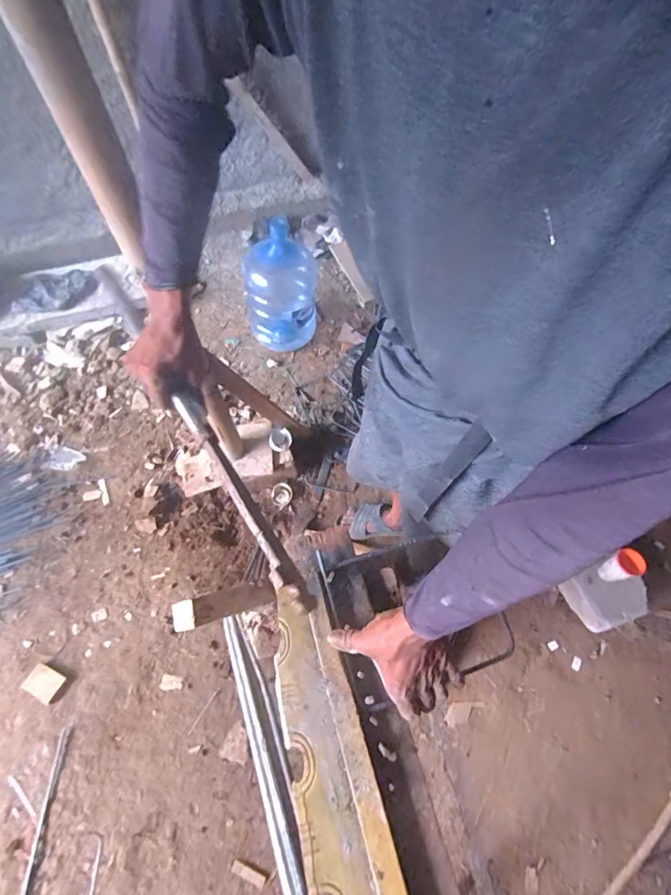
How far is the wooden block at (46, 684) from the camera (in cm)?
109.5
